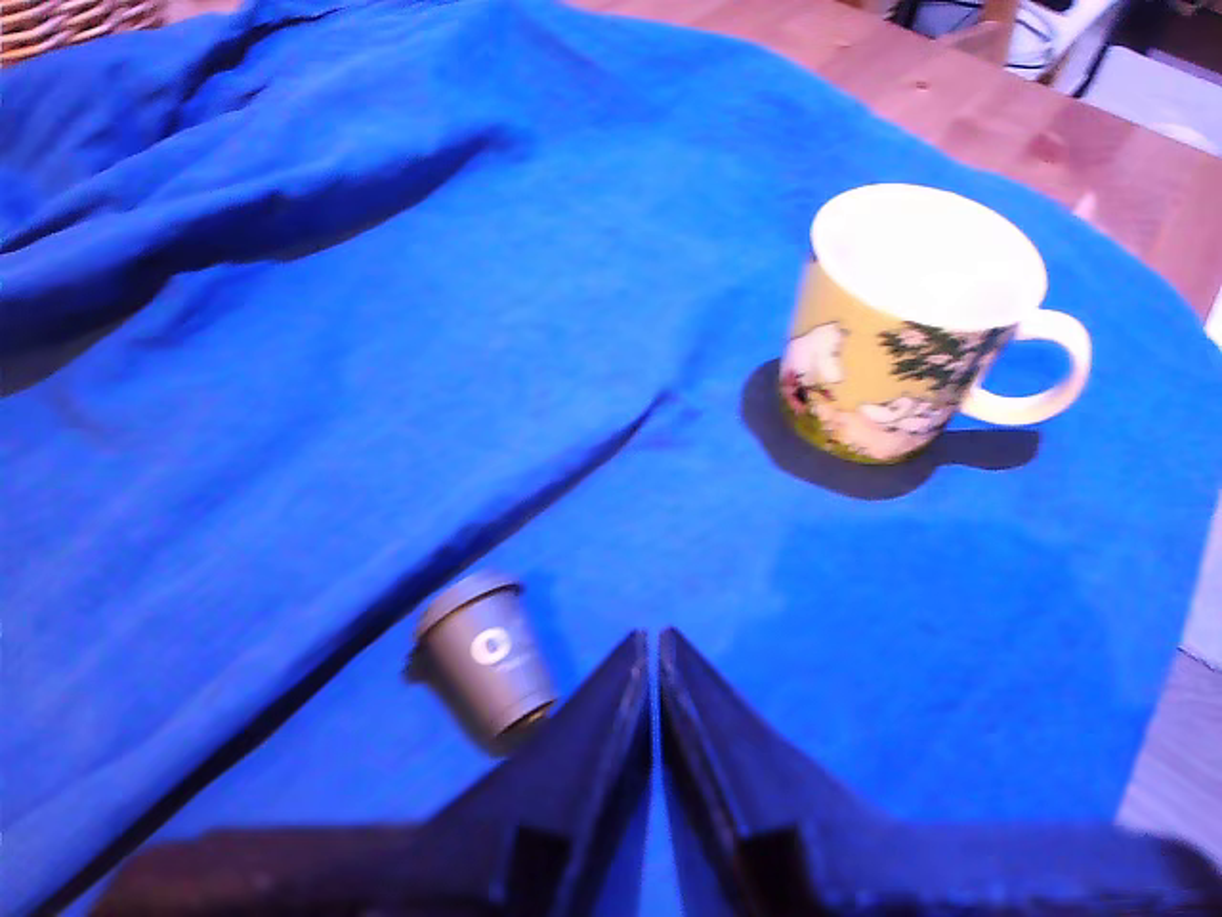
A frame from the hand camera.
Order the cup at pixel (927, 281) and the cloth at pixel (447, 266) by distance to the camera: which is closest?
the cup
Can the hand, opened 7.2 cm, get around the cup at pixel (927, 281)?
no
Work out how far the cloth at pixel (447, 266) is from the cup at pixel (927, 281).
20.5 cm
